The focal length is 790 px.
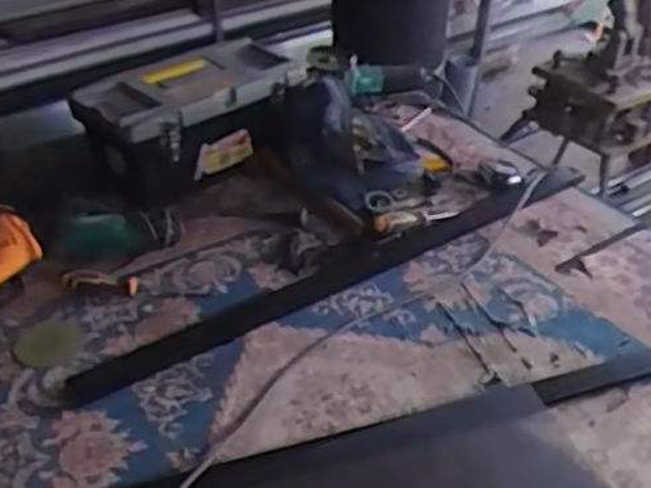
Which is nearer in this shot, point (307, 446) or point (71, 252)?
point (307, 446)

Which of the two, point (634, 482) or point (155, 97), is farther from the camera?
point (155, 97)

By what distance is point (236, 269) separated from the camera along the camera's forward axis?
1.318 meters

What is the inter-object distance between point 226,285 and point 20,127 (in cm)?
121.8

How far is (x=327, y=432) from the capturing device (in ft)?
3.394

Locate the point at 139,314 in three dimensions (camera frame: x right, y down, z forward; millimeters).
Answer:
(-286, 108, 1215)

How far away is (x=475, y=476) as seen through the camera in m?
0.952

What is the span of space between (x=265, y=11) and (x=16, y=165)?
1.015 metres

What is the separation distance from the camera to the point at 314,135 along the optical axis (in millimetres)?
1414

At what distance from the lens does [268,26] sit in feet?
7.969

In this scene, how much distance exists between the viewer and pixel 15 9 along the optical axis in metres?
2.096

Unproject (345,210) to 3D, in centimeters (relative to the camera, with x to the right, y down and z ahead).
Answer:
(3.6, -6.0, 141.3)

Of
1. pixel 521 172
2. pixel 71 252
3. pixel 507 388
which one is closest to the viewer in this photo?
pixel 507 388

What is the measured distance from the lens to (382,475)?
0.954m

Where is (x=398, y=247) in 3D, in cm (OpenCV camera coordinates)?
(12.5, 0.6, 135.6)

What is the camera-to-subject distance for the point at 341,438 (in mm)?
1001

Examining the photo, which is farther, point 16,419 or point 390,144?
point 390,144

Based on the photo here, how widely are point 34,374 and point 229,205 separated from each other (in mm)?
482

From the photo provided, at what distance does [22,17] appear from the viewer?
213.8cm

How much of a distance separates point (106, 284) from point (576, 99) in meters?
1.692

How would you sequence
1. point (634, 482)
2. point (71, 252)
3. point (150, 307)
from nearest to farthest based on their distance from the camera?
point (634, 482)
point (150, 307)
point (71, 252)

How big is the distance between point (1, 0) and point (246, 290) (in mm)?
1263

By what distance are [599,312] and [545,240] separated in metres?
0.190
